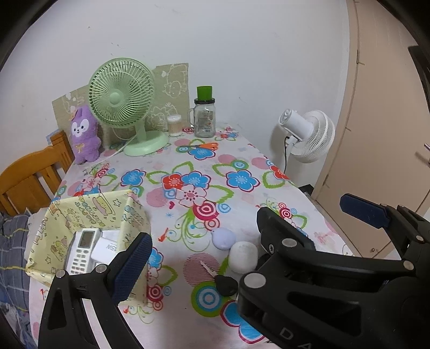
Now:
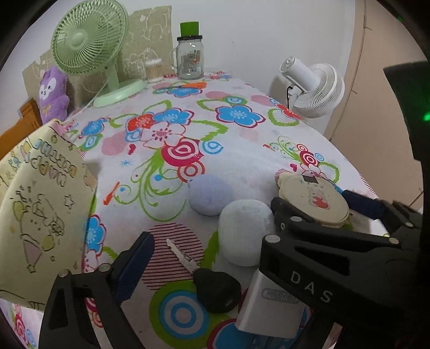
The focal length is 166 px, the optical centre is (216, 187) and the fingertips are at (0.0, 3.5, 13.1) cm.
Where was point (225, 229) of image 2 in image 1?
[231, 256]
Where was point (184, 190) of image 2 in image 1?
[209, 235]
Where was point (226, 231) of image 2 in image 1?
[232, 257]
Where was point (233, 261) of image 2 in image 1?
[235, 271]
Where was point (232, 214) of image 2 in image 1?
[236, 249]
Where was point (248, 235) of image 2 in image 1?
[243, 259]
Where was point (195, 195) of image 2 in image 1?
[215, 239]
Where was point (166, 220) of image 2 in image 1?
[199, 251]
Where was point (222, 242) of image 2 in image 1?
[230, 262]
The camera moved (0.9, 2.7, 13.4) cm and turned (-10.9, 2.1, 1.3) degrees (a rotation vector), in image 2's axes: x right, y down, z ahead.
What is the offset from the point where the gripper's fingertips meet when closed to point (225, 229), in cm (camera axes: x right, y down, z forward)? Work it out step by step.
In image 1: (231, 256)
Lens distortion: small
Corrected for the turn = (231, 256) rotated by (10.9, -2.1, -1.3) degrees = (225, 221)
Disparity in y = 221 − 229 = -8 px, too small to triangulate
Estimated depth ≈ 11.7 cm
Right of the camera = (x − centre x) × depth ÷ focal length = (225 − 216) × 11.7 ÷ 166 = 0.6 cm
Down from the camera = (y − centre y) × depth ÷ focal length = (229 − 187) × 11.7 ÷ 166 = 3.0 cm
From the fingertips = (right, down, depth) − fingertips = (0.6, 3.0, 11.7) − (0.0, 3.5, 13.1) = (0.6, -0.5, -1.4) cm
Between the fingers? yes
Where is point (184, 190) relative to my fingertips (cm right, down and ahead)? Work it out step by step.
In image 1: (209, 235)
Lens distortion: small
Corrected for the turn = (209, 235) rotated by (10.9, -2.1, -1.3) degrees = (204, 202)
Disparity in x = 204 − 184 = 20 px
Pixels from centre = 204 − 216 = -12 px
Depth = (focal length × move right − pixels from centre × move ahead) ÷ disparity = (166 × 0.9 − (-12) × 13.4) ÷ 20 = (149.4 − (-160.8)) ÷ 20 = 310.2 ÷ 20 = 15.5 cm
Right of the camera = (x − centre x) × depth ÷ focal length = (184 − 216) × 15.5 ÷ 166 = -3.0 cm
Down from the camera = (y − centre y) × depth ÷ focal length = (190 − 187) × 15.5 ÷ 166 = 0.3 cm
From the fingertips = (right, down, depth) − fingertips = (-3.0, 0.3, 15.5) − (0.0, 3.5, 13.1) = (-3.0, -3.2, 2.4) cm
Between the fingers? no
